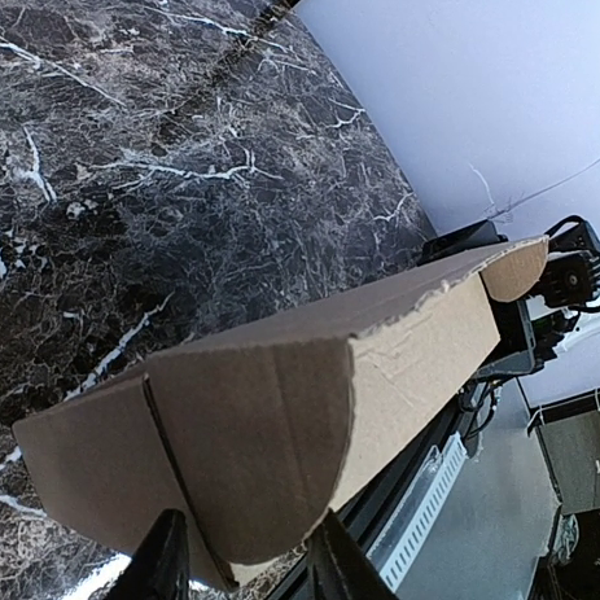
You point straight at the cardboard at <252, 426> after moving 0.1 cm left and 2.8 cm up.
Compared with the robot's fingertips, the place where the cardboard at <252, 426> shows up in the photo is higher.
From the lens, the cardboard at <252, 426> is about 8.5 cm away.
